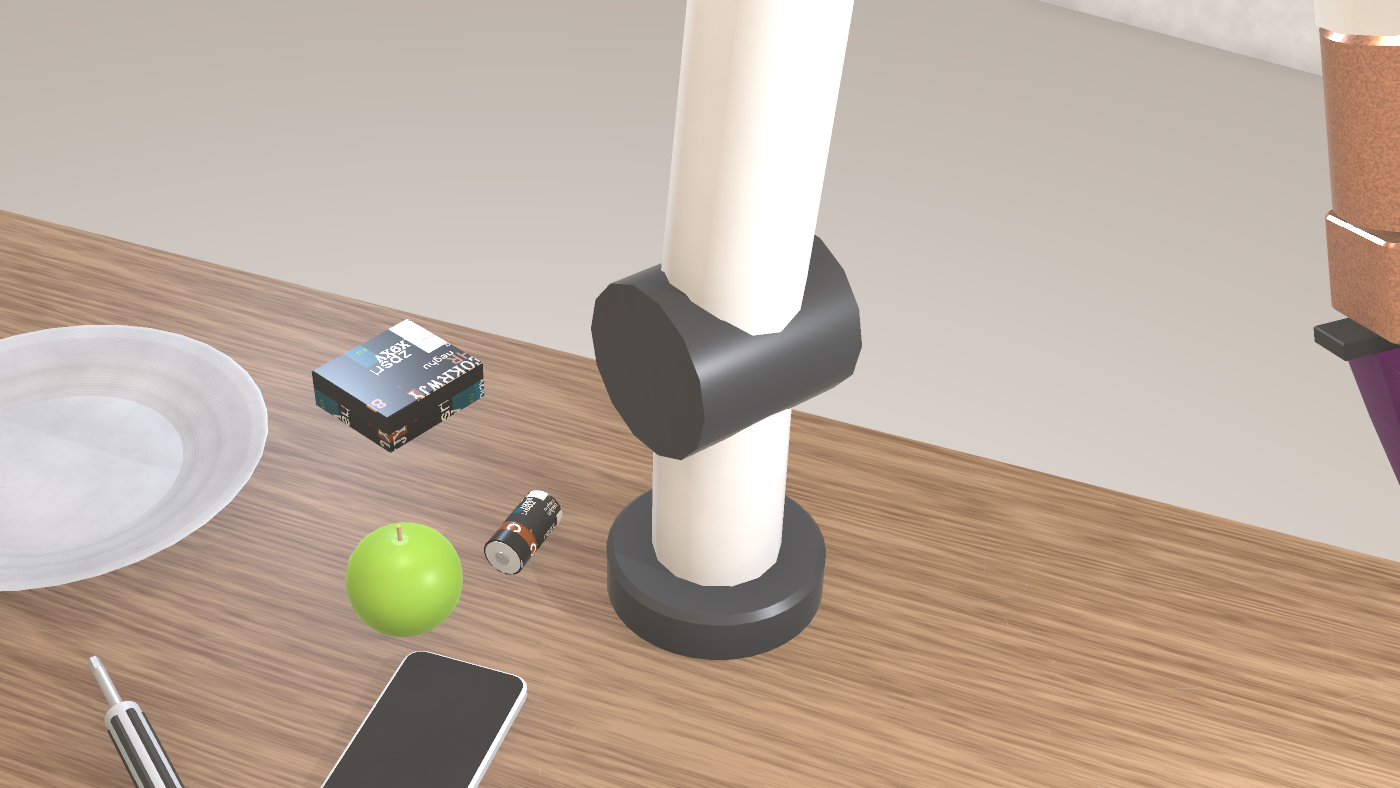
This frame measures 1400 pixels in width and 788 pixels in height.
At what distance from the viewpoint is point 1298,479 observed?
95.32 inches

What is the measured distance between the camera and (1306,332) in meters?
2.716

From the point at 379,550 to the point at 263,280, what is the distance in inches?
15.04

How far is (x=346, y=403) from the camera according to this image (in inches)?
43.05

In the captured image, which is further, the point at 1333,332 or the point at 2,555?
the point at 2,555

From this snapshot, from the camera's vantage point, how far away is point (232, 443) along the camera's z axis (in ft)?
3.495

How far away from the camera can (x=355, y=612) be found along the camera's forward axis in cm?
94.0

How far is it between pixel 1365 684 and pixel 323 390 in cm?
66.0

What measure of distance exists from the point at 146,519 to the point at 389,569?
193 mm

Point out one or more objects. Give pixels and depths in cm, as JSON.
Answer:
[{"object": "battery", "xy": [523, 532], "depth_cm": 99.3}]

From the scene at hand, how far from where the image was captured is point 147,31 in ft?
11.358

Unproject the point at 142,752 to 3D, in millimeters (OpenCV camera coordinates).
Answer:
(-284, 182, 861)

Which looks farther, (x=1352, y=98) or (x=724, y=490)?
(x=724, y=490)

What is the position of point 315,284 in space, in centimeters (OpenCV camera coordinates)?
(-62.4, -17.8, 274.6)

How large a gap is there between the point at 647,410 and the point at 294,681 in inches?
9.90

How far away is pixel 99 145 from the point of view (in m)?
3.085

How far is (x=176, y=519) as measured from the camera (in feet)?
3.310

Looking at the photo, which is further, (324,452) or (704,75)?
(324,452)
